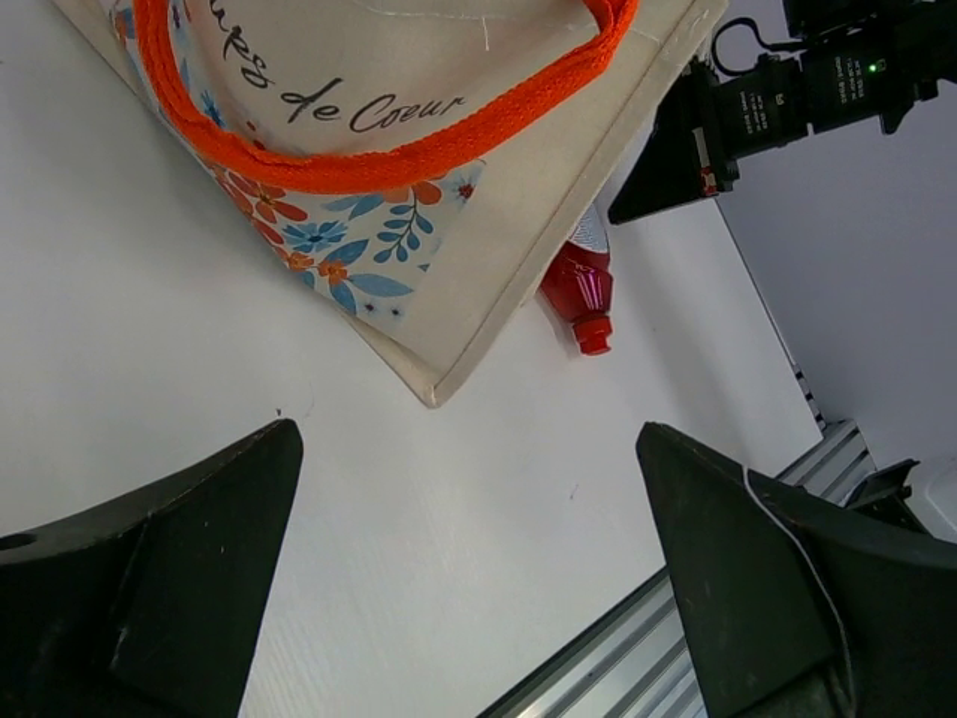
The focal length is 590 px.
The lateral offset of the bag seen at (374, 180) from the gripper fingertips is 4 cm to the left.
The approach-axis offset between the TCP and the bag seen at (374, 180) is 13 cm.
